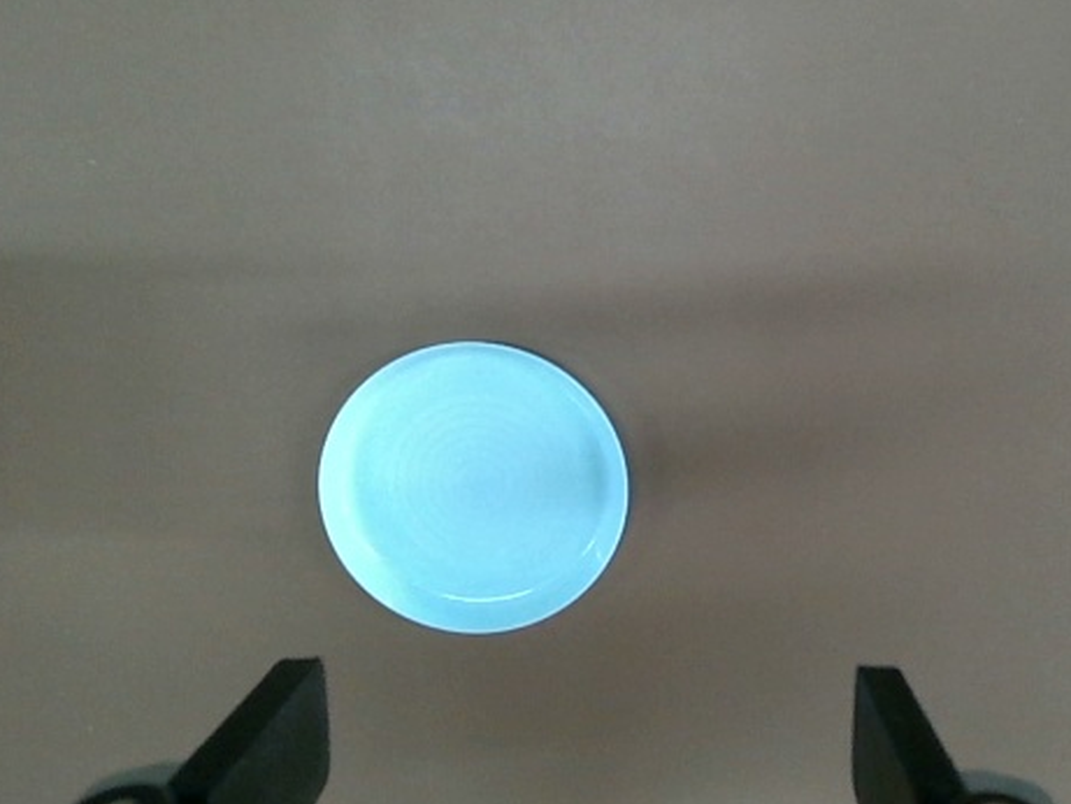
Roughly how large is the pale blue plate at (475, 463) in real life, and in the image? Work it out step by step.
Actual span ≈ 18.7 cm
Edges: (367, 381), (580, 594)
Apparent span = √((580 − 367)² + (594 − 381)²) = 301 px
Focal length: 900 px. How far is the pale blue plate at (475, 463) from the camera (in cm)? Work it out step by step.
Distance = focal length × actual span ÷ apparent span = 900 × 18.7 ÷ 301 = 55.9 cm
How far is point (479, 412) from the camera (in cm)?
55.0
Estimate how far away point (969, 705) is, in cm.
61.1
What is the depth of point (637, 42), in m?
0.514
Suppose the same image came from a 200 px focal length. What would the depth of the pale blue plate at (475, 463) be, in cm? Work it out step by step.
Distance = focal length × actual span ÷ apparent span = 200 × 18.7 ÷ 301 = 12.4 cm
